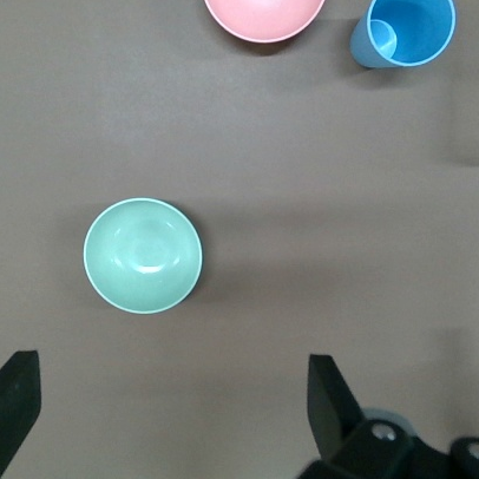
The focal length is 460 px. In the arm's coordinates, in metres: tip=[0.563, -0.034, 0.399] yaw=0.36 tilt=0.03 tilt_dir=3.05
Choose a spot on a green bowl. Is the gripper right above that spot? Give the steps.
Green bowl: at (143, 251)
Spot straight below the gripper: (205, 212)
Error right in the image ~ -0.078 m
Error up in the image ~ -0.049 m
Image right, in the arm's axes = (cos(yaw), sin(yaw)) = (cos(0.36), sin(0.36)) = (0.936, 0.352)
Image up, in the arm's axes = (-sin(yaw), cos(yaw)) = (-0.352, 0.936)
Move = error right * image right + error up * image up = -0.078 * (0.936, 0.352) + (-0.049) * (-0.352, 0.936) = (-0.056, -0.073) m
Target = tip + move = (0.563, -0.034) + (-0.056, -0.073) = (0.507, -0.107) m
Length of the move = sqrt((-0.056)**2 + (-0.073)**2) = 0.092 m
Lined up (within 0.02 m)? 0.092 >= 0.02, so no
